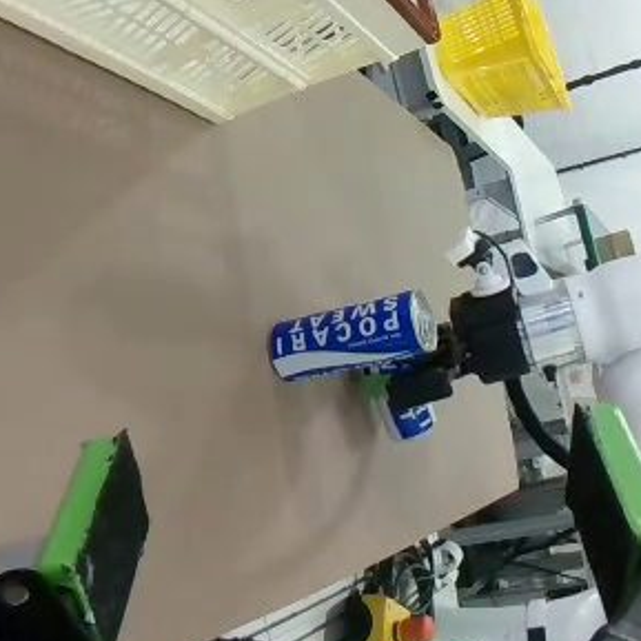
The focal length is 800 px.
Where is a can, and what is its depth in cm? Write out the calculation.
Location: (389, 329)
Endpoints: (345, 306), (360, 368)
Size in the image = √((360 − 345)² + (368 − 306)²) = 64 px
Physical size ≈ 5.2 cm
Depth = focal length × physical size / size in the image = 800 × 5.2 / 64 = 65.0 cm
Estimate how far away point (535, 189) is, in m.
3.140
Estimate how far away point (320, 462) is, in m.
0.689
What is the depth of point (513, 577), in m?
2.870
